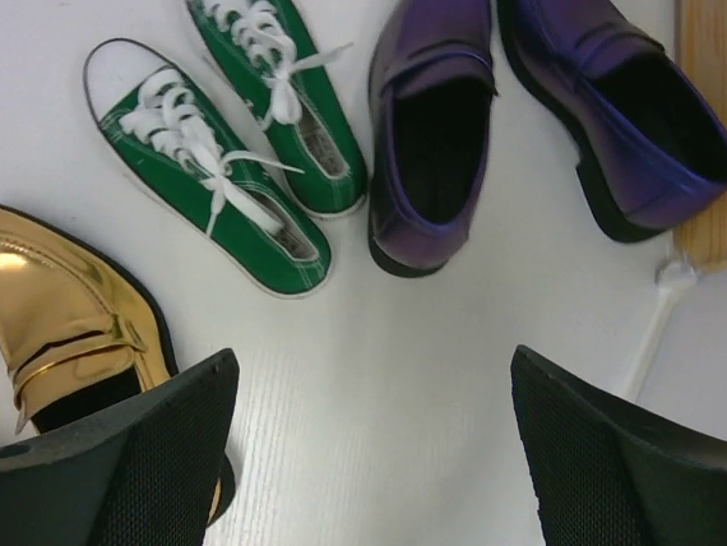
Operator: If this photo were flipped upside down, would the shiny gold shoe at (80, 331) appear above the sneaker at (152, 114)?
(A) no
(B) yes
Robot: (B)
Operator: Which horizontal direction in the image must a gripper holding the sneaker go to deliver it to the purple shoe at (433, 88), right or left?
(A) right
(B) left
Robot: (A)
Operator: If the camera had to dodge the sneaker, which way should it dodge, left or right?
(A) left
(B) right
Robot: (B)
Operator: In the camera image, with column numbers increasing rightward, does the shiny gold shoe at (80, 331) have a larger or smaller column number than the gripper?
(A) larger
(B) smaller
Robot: (B)
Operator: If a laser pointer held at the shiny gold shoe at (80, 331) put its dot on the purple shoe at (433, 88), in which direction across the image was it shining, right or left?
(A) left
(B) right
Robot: (B)
